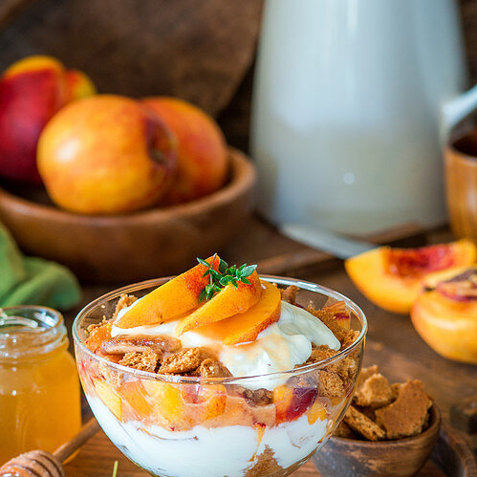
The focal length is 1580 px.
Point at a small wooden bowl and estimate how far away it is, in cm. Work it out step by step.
Location: (125, 232)
Edges: (10, 230), (243, 224)
Span in the image = √((243 - 10)² + (230 - 224)²) = 233 px
True span ≈ 16.4 cm
Depth = focal length × true span / span in the image = 1580 × 16.4 / 233 = 111.2 cm
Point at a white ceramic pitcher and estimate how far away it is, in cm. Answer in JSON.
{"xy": [368, 52], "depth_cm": 117.3}
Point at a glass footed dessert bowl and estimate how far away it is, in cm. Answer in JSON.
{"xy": [221, 411], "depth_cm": 69.6}
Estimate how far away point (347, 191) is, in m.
1.216
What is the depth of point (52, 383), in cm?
86.2
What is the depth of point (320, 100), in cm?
119.9
